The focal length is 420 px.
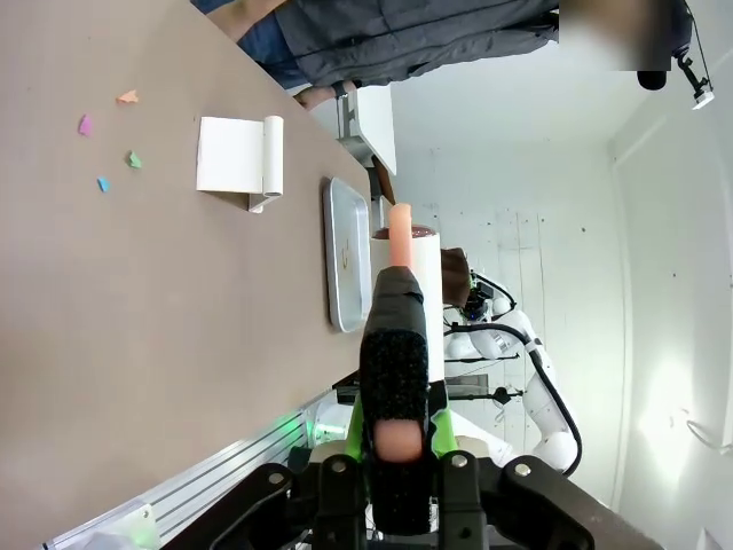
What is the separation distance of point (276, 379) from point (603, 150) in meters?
3.721

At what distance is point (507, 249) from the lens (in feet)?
11.895

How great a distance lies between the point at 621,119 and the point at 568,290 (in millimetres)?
1561

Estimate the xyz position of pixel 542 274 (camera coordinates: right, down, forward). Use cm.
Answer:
(157.4, -6.0, 351.4)

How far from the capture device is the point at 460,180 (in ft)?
12.293

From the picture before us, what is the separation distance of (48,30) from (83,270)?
0.754ft

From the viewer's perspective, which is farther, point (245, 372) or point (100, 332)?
point (245, 372)

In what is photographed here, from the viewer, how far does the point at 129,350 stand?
36.4 cm

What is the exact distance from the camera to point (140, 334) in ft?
1.250

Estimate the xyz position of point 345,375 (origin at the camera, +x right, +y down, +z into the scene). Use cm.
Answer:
(-5.1, 22.6, 98.4)

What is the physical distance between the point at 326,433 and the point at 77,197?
3.073 feet

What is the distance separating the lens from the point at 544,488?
0.279ft

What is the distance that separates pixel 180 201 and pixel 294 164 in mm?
360

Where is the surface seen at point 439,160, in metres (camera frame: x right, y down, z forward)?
(0.689, -1.139, 3.809)

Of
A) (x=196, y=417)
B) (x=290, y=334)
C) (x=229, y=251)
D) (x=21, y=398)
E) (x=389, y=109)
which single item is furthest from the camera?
(x=389, y=109)

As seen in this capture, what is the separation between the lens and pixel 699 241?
1.971m

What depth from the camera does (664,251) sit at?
2472 millimetres

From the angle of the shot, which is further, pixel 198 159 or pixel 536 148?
pixel 536 148

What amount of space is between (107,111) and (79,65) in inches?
2.31

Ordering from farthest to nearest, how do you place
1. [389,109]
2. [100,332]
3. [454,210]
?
[454,210] > [389,109] > [100,332]

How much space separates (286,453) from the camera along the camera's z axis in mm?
960

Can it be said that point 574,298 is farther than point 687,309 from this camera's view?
Yes

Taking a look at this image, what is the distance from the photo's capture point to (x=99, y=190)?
33.2 centimetres
